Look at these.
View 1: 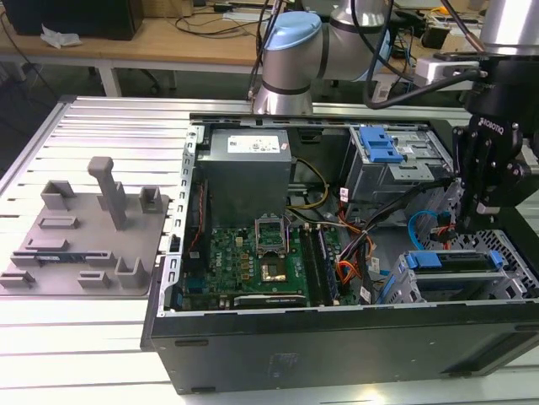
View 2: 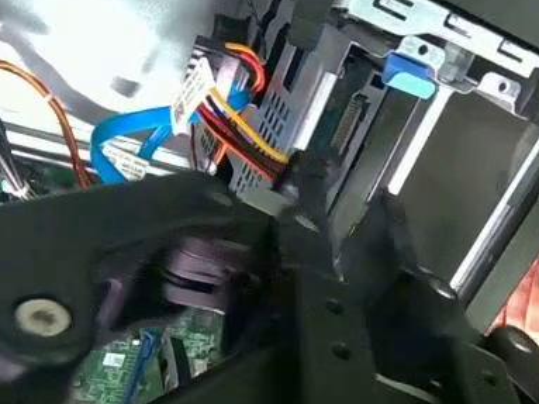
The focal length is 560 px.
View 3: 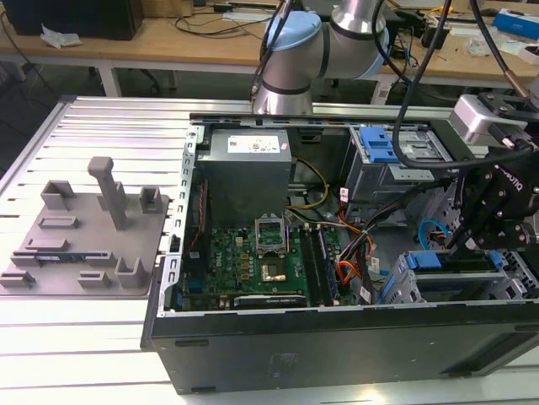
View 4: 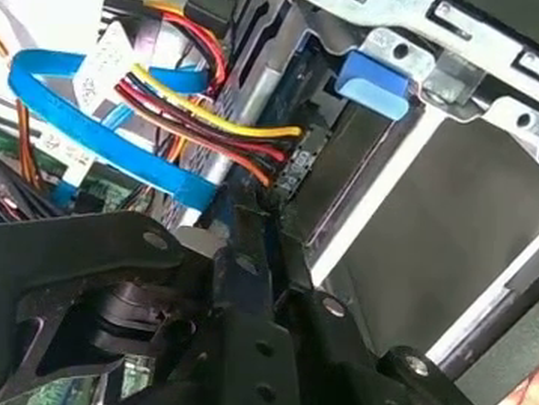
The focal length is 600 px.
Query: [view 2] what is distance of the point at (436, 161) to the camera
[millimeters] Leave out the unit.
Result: 274
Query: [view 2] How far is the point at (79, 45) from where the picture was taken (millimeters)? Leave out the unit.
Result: 301
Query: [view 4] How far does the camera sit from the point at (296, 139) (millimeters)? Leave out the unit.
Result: 147
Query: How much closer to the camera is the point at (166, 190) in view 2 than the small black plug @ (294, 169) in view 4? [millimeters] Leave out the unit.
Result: 42
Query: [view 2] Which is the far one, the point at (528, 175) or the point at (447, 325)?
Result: point at (528, 175)
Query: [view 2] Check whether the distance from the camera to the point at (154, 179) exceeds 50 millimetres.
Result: yep
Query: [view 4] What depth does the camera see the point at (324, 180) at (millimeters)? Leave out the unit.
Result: 160
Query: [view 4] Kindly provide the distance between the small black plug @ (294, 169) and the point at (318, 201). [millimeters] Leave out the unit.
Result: 18
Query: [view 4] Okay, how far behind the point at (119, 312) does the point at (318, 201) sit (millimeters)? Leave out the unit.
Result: 58
